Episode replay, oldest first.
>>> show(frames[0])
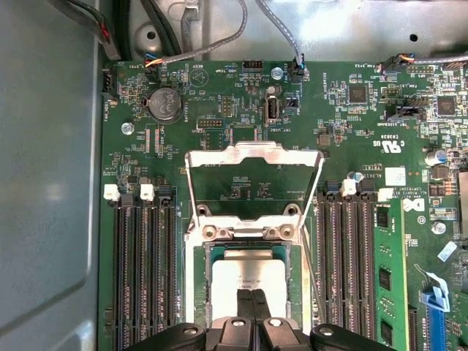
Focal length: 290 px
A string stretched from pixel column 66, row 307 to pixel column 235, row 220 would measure 4 inches.
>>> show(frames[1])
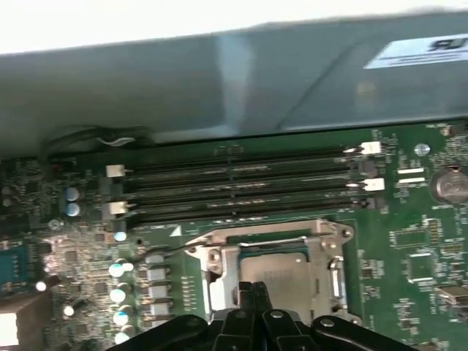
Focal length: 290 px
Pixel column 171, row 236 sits 7 inches from the camera.
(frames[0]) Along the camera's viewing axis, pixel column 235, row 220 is 7 inches out.
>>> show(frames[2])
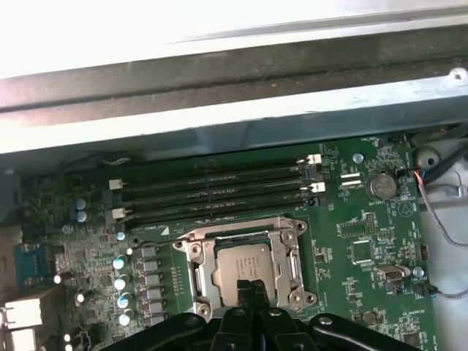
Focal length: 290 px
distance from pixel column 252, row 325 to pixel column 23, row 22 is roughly 12 inches
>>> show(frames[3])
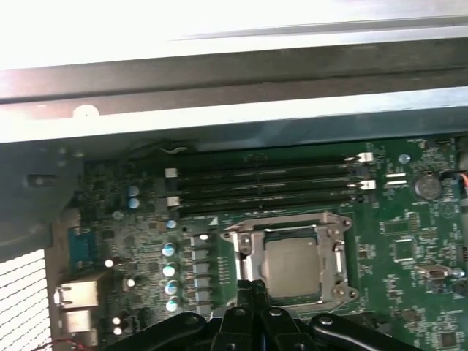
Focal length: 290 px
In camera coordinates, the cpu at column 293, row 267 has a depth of 8 inches.
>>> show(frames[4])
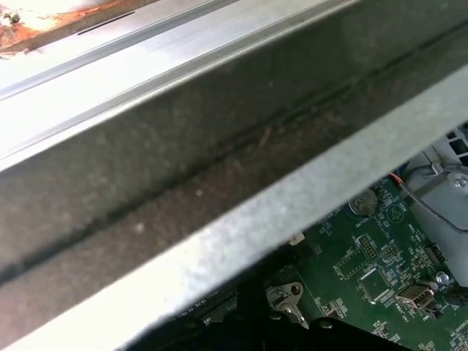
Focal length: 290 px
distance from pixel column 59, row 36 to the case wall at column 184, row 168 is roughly 9 inches
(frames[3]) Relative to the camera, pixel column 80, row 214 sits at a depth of 8 inches.
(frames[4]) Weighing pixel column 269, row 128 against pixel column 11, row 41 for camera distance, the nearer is pixel column 269, row 128.
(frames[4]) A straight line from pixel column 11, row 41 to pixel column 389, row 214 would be 11 inches long.
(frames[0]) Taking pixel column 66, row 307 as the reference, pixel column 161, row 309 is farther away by 1 inch.
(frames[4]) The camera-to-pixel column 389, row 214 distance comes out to 8 inches.
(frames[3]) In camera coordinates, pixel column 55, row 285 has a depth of 7 inches.
